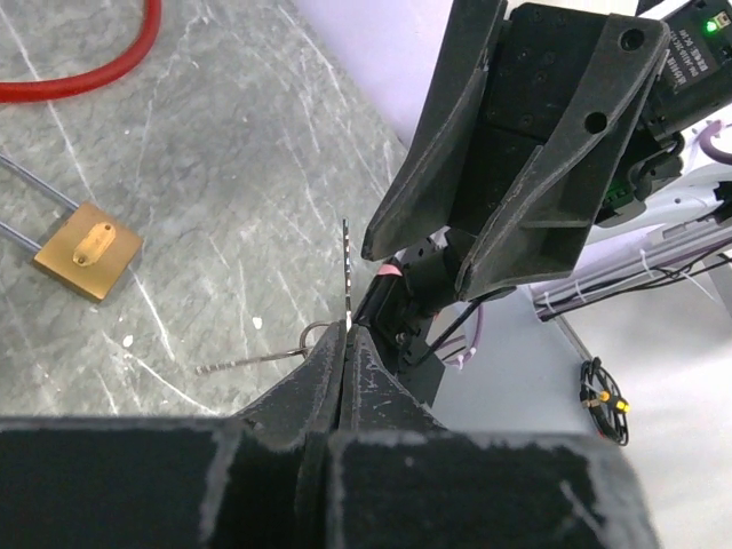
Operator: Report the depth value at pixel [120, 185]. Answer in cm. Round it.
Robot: 36 centimetres
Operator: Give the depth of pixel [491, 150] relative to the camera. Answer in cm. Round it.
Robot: 22 centimetres
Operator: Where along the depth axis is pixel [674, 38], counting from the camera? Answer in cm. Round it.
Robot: 24 centimetres
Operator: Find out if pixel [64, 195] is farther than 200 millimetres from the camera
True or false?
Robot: True
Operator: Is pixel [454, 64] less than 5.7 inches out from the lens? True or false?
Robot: False
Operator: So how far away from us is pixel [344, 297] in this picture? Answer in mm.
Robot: 497 millimetres
